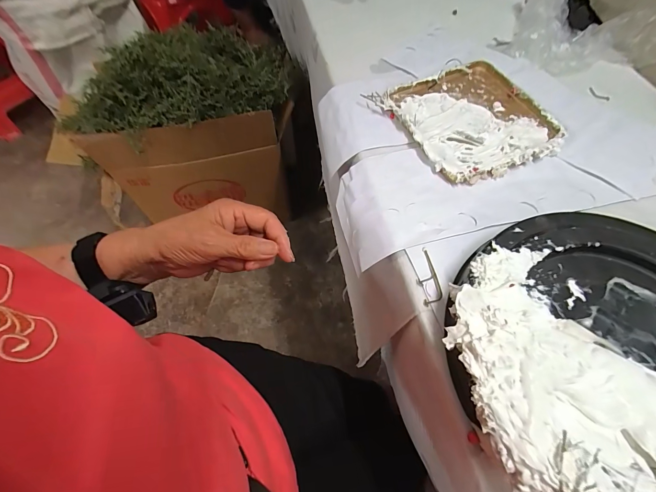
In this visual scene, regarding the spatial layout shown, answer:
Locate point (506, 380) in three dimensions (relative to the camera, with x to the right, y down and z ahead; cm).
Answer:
(14.0, 10.6, 25.3)

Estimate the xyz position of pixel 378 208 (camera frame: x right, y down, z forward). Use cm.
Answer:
(6.2, -4.6, 39.7)

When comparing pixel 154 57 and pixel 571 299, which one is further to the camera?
pixel 154 57

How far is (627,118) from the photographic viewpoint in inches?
18.45

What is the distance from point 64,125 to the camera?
2.786 ft

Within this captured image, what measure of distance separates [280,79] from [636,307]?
0.795 meters

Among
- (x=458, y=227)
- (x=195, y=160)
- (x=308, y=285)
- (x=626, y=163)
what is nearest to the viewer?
(x=458, y=227)

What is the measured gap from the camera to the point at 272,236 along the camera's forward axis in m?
0.302

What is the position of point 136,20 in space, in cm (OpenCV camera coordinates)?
(-55.2, -64.8, 92.5)

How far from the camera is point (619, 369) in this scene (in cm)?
26.3

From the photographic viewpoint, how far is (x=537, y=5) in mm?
576

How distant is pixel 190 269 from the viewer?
0.992 feet

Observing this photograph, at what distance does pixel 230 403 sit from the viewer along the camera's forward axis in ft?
1.035

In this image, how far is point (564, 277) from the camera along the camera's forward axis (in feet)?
1.053

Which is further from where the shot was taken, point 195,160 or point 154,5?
point 154,5

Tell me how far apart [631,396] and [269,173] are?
932 mm

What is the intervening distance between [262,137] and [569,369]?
810mm

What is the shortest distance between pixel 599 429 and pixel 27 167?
1847 millimetres

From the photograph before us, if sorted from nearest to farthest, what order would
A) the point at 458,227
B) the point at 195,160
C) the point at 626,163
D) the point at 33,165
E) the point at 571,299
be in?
1. the point at 571,299
2. the point at 458,227
3. the point at 626,163
4. the point at 195,160
5. the point at 33,165

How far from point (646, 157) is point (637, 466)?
38.8 centimetres

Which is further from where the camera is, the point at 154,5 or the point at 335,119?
the point at 154,5

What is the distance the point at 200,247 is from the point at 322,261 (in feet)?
2.900

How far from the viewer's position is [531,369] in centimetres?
25.8
